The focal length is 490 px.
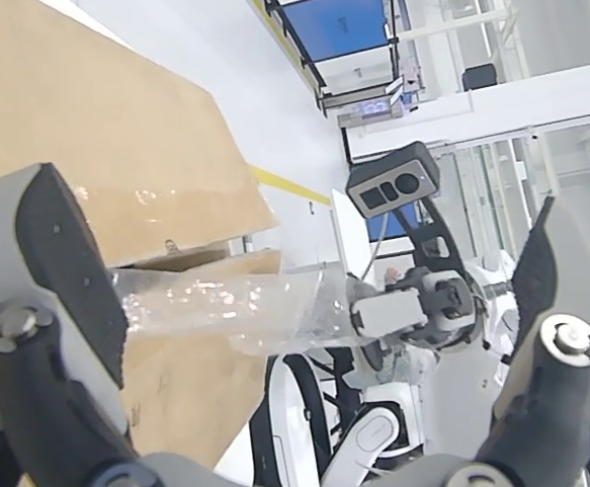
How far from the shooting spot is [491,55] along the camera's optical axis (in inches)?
241.45

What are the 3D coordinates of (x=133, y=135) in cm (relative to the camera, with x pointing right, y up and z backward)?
(-7.7, 5.1, -22.5)

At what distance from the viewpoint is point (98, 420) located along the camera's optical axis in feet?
0.25

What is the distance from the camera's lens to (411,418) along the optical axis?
195.1 centimetres

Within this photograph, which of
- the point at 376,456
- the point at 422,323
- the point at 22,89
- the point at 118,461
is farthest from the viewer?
the point at 376,456

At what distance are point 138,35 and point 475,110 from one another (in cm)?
463.4

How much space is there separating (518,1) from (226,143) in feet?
22.85

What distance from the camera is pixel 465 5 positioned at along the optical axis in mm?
5956

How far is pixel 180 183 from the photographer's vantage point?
25.6 centimetres

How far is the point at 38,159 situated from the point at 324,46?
5.04 m

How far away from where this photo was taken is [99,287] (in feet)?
0.35

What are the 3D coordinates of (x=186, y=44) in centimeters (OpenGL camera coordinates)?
(-55.4, 101.8, -237.0)

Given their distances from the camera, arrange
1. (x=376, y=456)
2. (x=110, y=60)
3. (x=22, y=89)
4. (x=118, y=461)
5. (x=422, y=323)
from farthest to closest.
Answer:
1. (x=376, y=456)
2. (x=422, y=323)
3. (x=110, y=60)
4. (x=22, y=89)
5. (x=118, y=461)

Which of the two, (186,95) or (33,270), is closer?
(33,270)

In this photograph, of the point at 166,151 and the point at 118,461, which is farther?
the point at 166,151

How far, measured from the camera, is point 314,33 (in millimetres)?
4475

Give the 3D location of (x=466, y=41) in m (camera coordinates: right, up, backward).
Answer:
(2.277, 2.676, -6.083)

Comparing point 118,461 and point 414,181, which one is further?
point 414,181

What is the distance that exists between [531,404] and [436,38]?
6.86 meters

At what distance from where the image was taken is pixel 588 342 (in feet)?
0.26

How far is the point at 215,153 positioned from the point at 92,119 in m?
0.13

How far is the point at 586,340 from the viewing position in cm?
8.1

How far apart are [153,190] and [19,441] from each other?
164 mm
